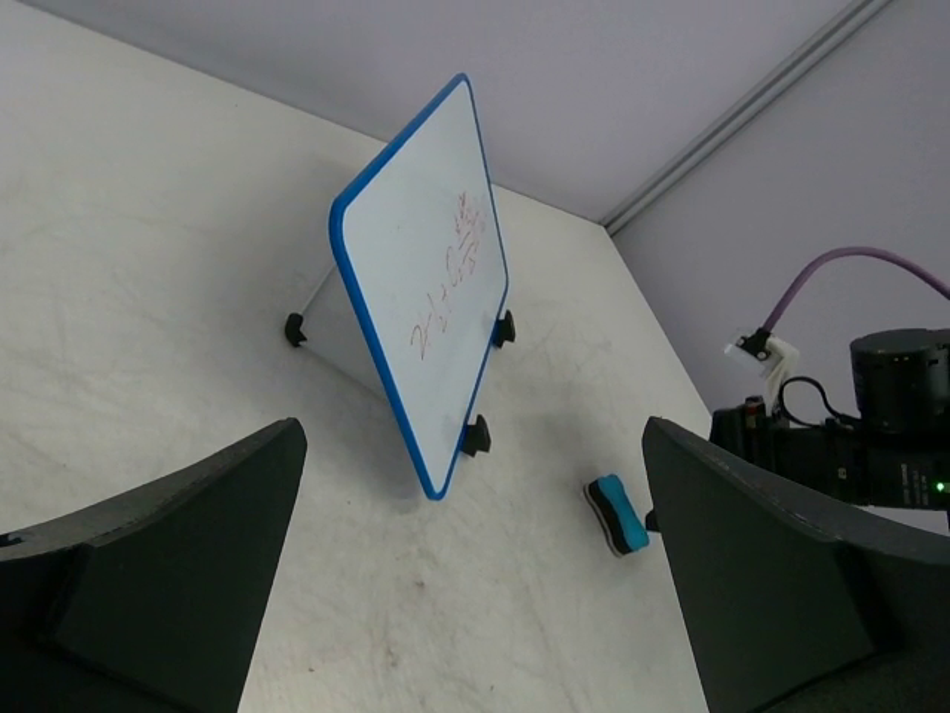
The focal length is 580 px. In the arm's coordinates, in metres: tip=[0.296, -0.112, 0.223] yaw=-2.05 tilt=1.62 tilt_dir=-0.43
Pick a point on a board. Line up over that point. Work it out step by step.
Board: at (417, 245)
Going straight down, the gripper lands at: (199, 645)
Offset right in the image: about 0.028 m
Offset up in the image: about 0.216 m
Image right, in the arm's axes = (cos(yaw), sin(yaw)) = (cos(-2.05), sin(-2.05)) = (-0.461, -0.887)
Image up, in the arm's axes = (-sin(yaw), cos(yaw)) = (0.887, -0.461)
Move = offset right * image right + offset up * image up = 0.028 * (-0.461, -0.887) + 0.216 * (0.887, -0.461) = (0.179, -0.124) m
Goal = tip + move = (0.296, -0.112) + (0.179, -0.124) = (0.475, -0.236) m
Distance to move = sqrt(0.179^2 + (-0.124)^2) = 0.218 m
Lined up already (within 0.02 m)? 0.218 >= 0.02, so no
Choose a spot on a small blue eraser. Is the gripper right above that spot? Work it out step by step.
Small blue eraser: at (625, 534)
Going straight down, the gripper lands at: (199, 645)
Offset right in the image: about 0.319 m
Offset up in the image: about 0.153 m
Image right, in the arm's axes = (cos(yaw), sin(yaw)) = (cos(-2.05), sin(-2.05)) = (-0.461, -0.887)
Image up, in the arm's axes = (-sin(yaw), cos(yaw)) = (0.887, -0.461)
Move = offset right * image right + offset up * image up = 0.319 * (-0.461, -0.887) + 0.153 * (0.887, -0.461) = (-0.011, -0.353) m
Goal = tip + move = (0.296, -0.112) + (-0.011, -0.353) = (0.285, -0.465) m
Distance to move = sqrt((-0.011)^2 + (-0.353)^2) = 0.353 m
Lined up (within 0.02 m)? 0.353 >= 0.02, so no
